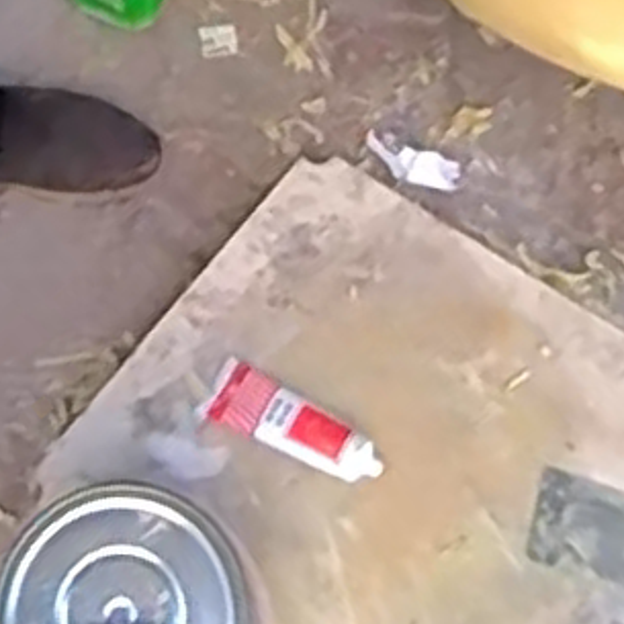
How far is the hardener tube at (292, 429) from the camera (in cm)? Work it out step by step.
Edges: (212, 390), (383, 467)
Actual size ≈ 14.2 cm
Size in the image = √((383 - 212)² + (467 - 390)²) = 188 px
Focal length ≈ 1280 px
Distance = focal length · actual size / size in the image = 1280 · 14.2 / 188 = 96.7 cm
